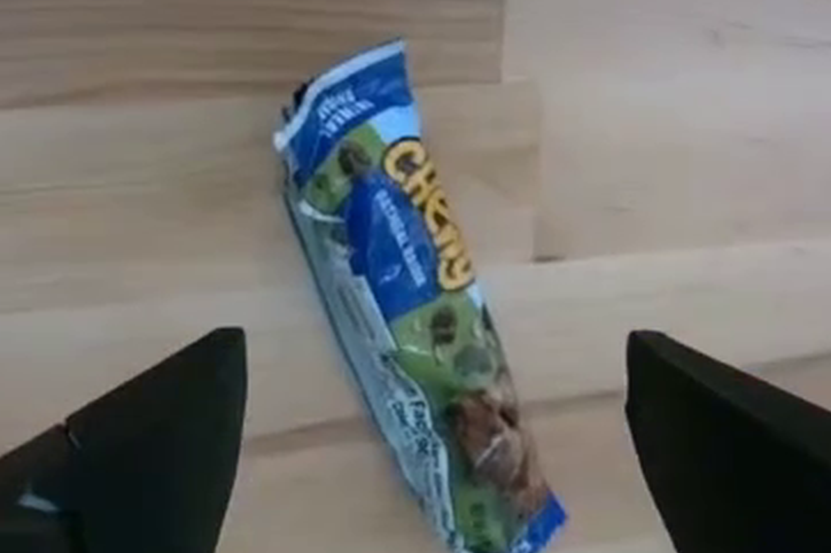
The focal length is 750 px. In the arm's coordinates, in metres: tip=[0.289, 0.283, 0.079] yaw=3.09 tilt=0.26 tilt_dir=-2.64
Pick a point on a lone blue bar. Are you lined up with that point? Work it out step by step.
Lone blue bar: pixel (418, 299)
Spot straight below the gripper: (375, 286)
Offset right in the image ≈ 0.009 m
Offset up in the image ≈ -0.004 m
Image right, in the arm's axes = (cos(yaw), sin(yaw)) = (cos(3.09), sin(3.09)) = (-0.999, 0.052)
Image up, in the arm's axes = (-sin(yaw), cos(yaw)) = (-0.052, -0.999)
Move = offset right · image right + offset up · image up = 0.009 · (-0.999, 0.052) + (-0.004) · (-0.052, -0.999) = (-0.009, 0.004) m
New position = tip + move = (0.289, 0.283) + (-0.009, 0.004) = (0.280, 0.287) m
Distance to move = √((-0.009)² + 0.004²) = 0.010 m
Lined up (within 0.02 m)? 0.010 < 0.02, so yes
